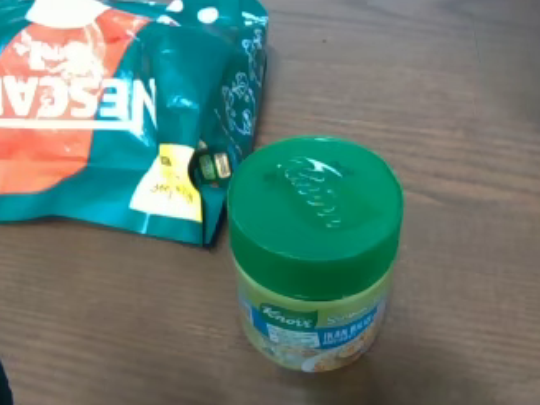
Is the green Nescafe bag seen at (73, 101) more likely than the green-lidded jar seen at (315, 254) to fit entirely within the robot hand?
[1] yes
[2] no
2

When carrying the green Nescafe bag seen at (73, 101) past obstacles, does the arm need less clearance than with the green-lidded jar seen at (315, 254)?
[1] yes
[2] no
2

